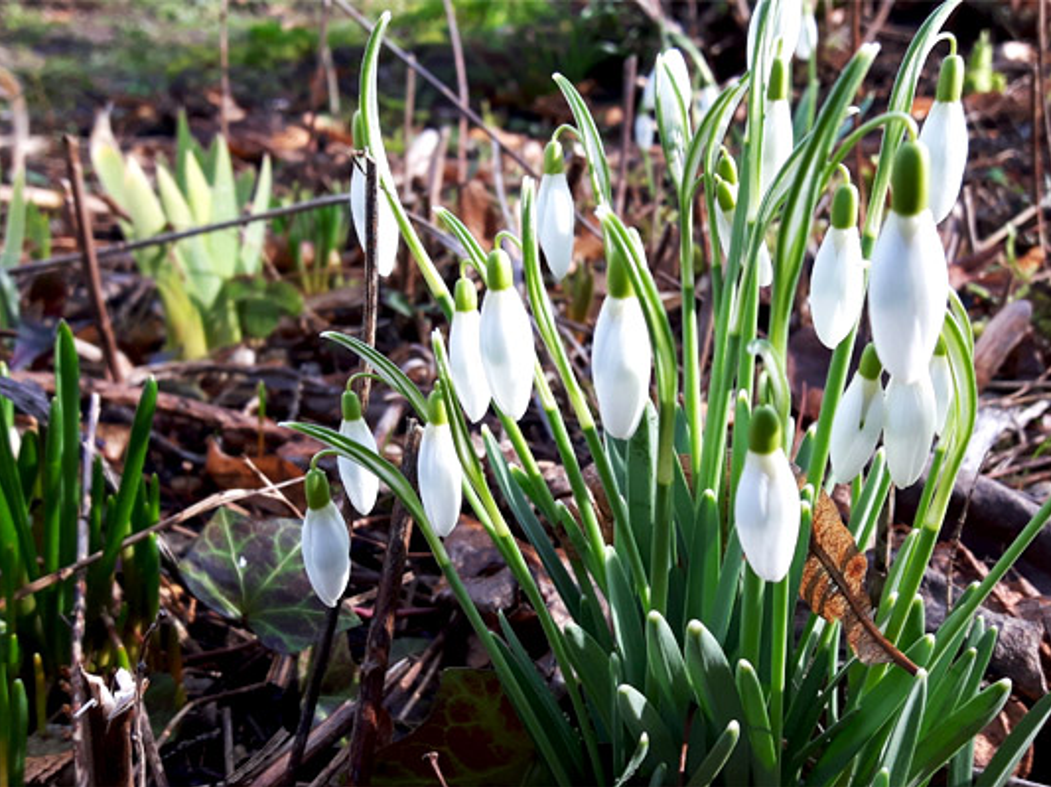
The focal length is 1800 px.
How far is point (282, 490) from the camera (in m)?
0.412
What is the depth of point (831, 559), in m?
0.271
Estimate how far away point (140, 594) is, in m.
0.359
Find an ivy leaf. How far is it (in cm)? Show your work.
Location: (257, 578)
Opposite edges: (206, 527), (318, 640)
Size in the image = √((318 − 206)² + (640 − 527)²) = 159 px
Physical size ≈ 3.2 cm
Distance from the camera = focal length × physical size ÷ size in the image = 1800 × 3.2 ÷ 159 = 36.2 cm
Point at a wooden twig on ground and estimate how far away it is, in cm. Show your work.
Location: (93, 263)
Opposite edges: (68, 135), (115, 379)
Size in the image = √((115 − 68)² + (379 − 135)²) = 248 px
Physical size ≈ 6.4 cm
Distance from the camera = focal length × physical size ÷ size in the image = 1800 × 6.4 ÷ 248 = 46.5 cm
